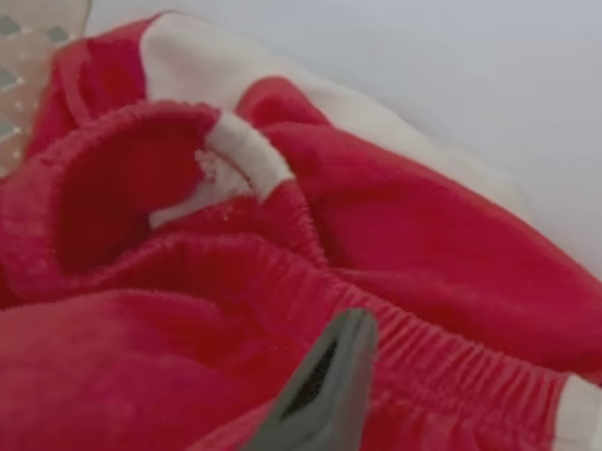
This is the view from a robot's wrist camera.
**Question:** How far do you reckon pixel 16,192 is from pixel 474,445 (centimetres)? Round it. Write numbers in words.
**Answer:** Eleven centimetres

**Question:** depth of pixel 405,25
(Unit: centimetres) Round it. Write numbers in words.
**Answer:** Seventeen centimetres

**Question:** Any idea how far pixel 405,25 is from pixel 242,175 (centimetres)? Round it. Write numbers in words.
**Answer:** Six centimetres

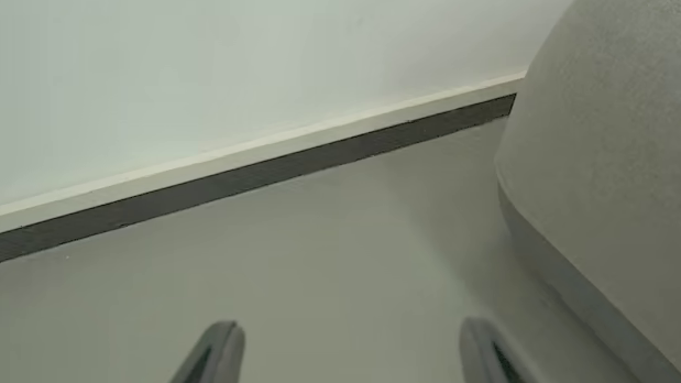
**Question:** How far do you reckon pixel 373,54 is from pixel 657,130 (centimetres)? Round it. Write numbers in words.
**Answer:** Thirty-five centimetres

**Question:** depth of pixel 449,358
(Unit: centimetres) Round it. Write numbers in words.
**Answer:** Fifty-three centimetres

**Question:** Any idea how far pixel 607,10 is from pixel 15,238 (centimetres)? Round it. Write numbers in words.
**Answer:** Sixty centimetres

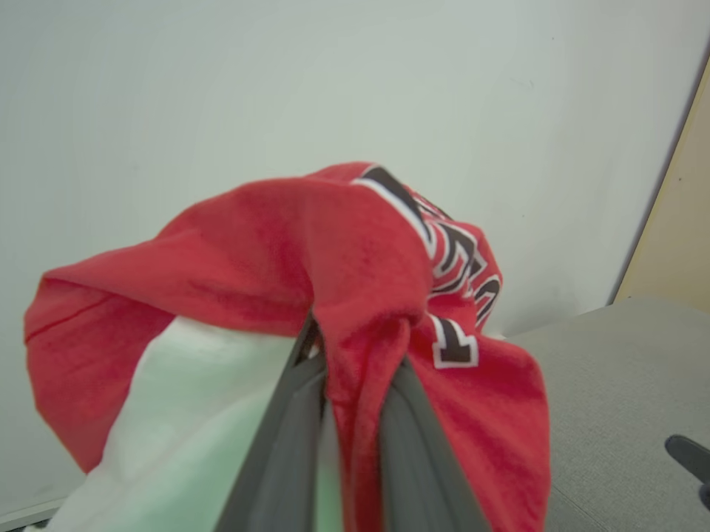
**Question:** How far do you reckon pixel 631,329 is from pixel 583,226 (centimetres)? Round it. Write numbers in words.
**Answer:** Fifty-four centimetres

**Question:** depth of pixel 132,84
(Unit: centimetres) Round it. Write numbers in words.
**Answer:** Forty-three centimetres

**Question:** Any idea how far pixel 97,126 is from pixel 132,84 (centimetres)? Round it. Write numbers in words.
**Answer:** Seven centimetres

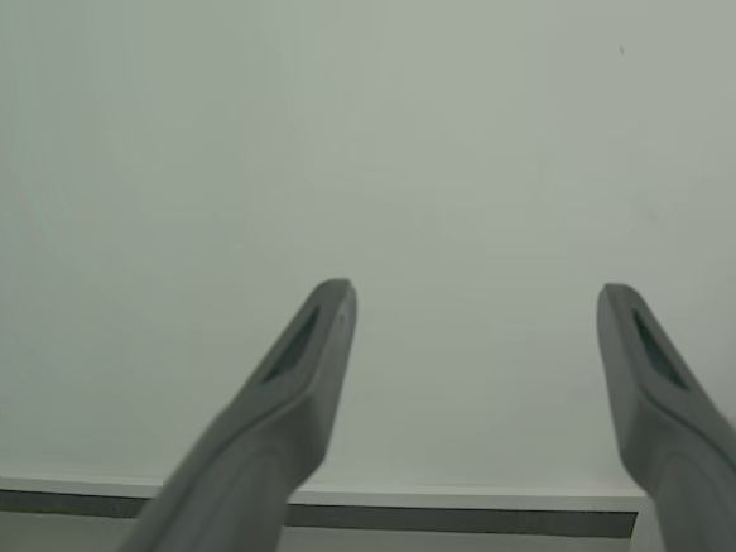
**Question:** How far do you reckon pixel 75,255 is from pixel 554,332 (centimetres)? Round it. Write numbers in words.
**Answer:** Sixty centimetres

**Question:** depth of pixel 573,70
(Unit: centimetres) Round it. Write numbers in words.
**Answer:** Fifty-seven centimetres

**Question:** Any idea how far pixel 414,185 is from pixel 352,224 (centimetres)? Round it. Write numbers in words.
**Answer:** Nine centimetres

